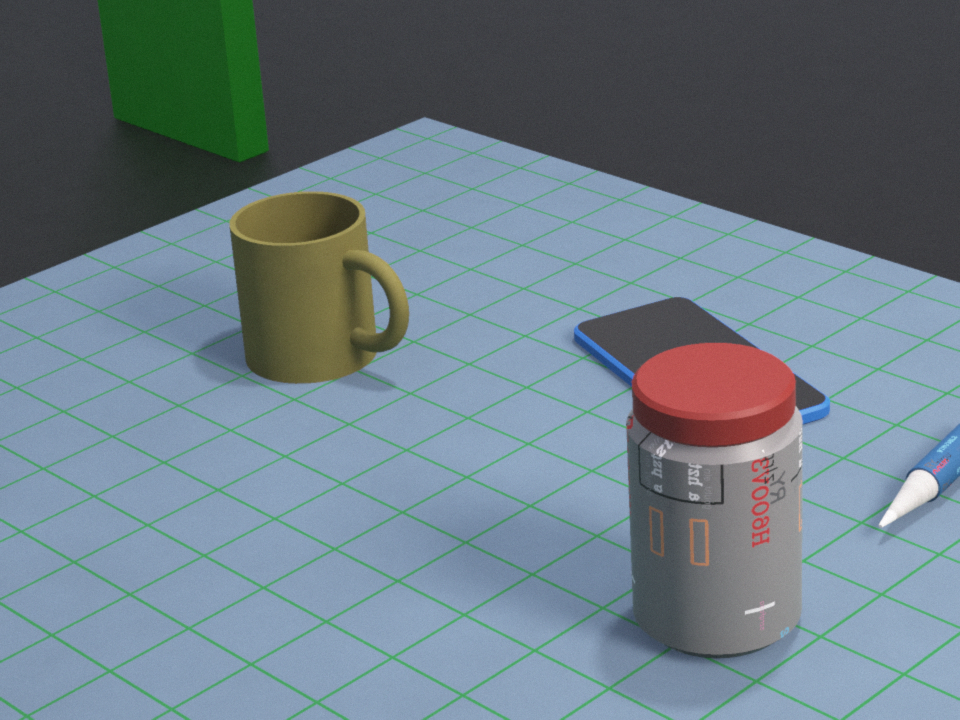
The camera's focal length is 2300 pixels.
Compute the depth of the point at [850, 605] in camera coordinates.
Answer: 96.2 cm
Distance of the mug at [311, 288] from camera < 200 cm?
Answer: yes
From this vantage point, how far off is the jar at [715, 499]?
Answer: 89.2 cm
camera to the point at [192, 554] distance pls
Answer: 103.1 cm
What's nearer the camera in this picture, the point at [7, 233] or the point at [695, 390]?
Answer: the point at [695, 390]
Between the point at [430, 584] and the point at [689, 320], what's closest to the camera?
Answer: the point at [430, 584]
